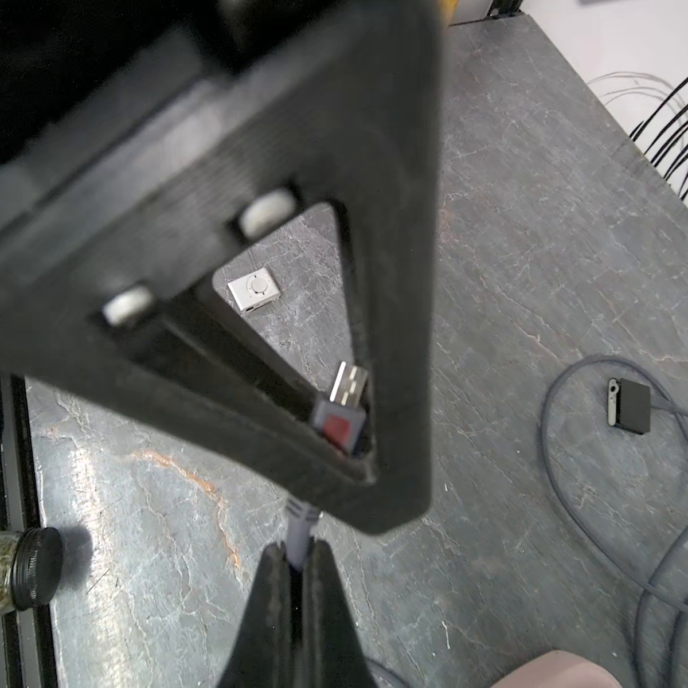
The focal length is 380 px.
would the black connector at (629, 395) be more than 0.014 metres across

Yes.

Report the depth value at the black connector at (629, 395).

Approx. 0.333 metres.

